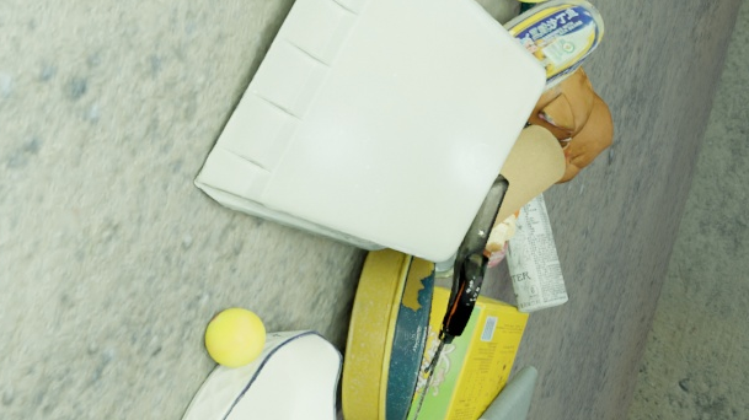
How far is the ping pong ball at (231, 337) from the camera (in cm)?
76.9
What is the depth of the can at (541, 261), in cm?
127.9
